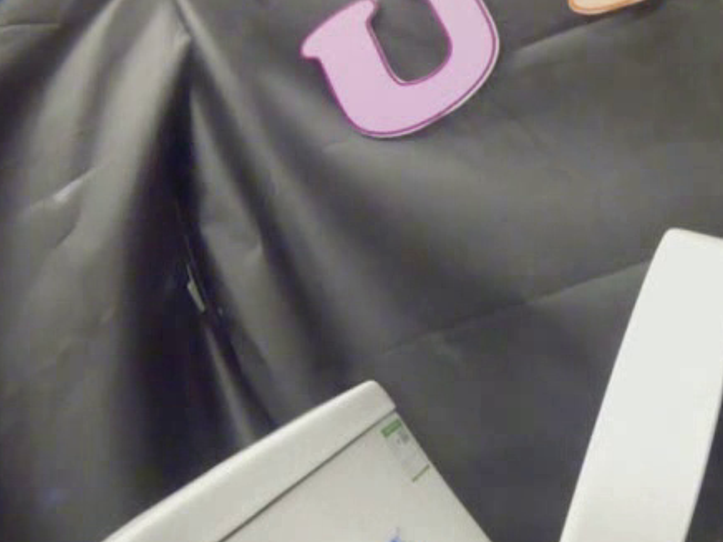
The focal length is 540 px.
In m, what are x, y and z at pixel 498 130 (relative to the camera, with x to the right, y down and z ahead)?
(0.163, -0.217, 0.701)

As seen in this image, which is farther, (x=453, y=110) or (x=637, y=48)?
(x=453, y=110)

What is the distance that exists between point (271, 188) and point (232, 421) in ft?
1.368

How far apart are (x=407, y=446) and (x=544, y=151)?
0.441m

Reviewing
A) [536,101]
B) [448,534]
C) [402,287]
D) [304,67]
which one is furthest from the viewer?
[304,67]

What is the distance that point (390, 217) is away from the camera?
804 mm

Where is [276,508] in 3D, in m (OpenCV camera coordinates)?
(-0.073, 0.170, 0.341)

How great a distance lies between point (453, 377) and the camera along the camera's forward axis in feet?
2.489

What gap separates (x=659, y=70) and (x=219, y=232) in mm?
672

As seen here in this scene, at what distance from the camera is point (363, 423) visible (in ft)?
1.549

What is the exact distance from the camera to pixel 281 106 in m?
0.929

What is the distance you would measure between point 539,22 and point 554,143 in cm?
20.7

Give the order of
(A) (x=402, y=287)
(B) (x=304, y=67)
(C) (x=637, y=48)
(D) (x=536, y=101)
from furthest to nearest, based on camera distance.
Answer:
1. (B) (x=304, y=67)
2. (A) (x=402, y=287)
3. (D) (x=536, y=101)
4. (C) (x=637, y=48)

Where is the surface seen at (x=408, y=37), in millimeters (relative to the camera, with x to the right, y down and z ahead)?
(20, -404, 774)

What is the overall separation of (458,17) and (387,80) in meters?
0.147

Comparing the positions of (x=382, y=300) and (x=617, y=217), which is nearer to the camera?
(x=617, y=217)

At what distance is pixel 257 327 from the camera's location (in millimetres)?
809

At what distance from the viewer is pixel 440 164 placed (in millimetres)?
754

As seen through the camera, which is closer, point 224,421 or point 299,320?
point 224,421

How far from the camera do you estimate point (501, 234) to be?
2.298 ft

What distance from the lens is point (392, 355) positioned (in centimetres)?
81.6

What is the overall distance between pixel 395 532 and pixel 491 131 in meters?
0.564

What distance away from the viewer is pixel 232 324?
82.1 cm
